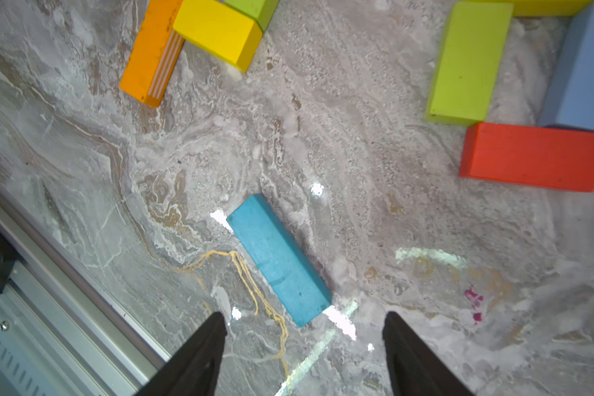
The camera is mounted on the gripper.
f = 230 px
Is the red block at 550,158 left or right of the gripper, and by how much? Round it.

0.13 m to the right or so.

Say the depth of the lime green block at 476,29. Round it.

Around 0.13 m.

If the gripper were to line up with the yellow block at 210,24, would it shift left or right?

My answer: left.

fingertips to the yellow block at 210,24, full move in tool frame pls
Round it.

In the gripper's own frame, the offset from the fingertips to the yellow block at 210,24 is 0.07 m to the left, 0.12 m up and 0.13 m forward.

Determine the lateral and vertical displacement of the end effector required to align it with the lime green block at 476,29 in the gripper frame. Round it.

You'd move 0.10 m to the right and 0.11 m up.

